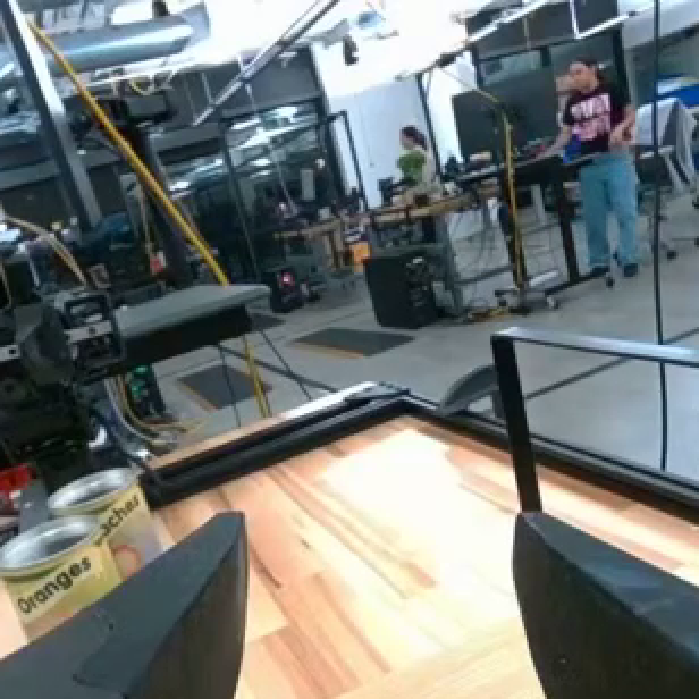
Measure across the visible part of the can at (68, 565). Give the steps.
Physical span ~ 6.1 cm
Edges: (10, 595), (105, 547)
Span in the image = sqrt((105 - 10)**2 + (595 - 547)**2) = 106 px
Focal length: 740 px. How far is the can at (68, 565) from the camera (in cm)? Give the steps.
Depth = focal length * physical span / span in the image = 740 * 6.1 / 106 = 42.6 cm
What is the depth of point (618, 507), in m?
0.516
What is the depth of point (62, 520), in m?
0.480
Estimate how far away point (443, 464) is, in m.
0.682
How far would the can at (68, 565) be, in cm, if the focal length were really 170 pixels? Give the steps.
Depth = focal length * physical span / span in the image = 170 * 6.1 / 106 = 9.8 cm
